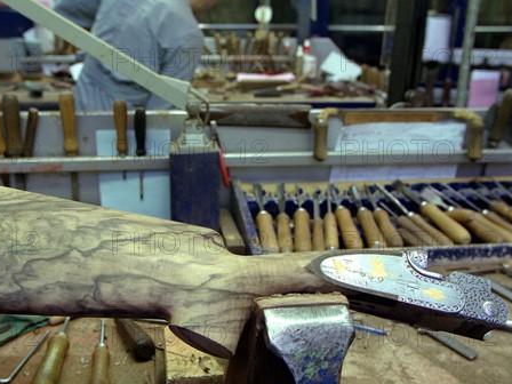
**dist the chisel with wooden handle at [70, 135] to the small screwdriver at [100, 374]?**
Roughly 17.0 inches

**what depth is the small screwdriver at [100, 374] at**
Roughly 28.6 inches

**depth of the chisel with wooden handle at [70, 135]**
Roughly 40.2 inches

